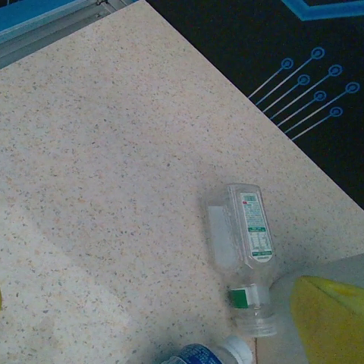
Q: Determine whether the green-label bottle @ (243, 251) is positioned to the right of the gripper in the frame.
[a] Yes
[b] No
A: a
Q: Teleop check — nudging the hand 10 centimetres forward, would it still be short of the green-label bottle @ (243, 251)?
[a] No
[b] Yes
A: b
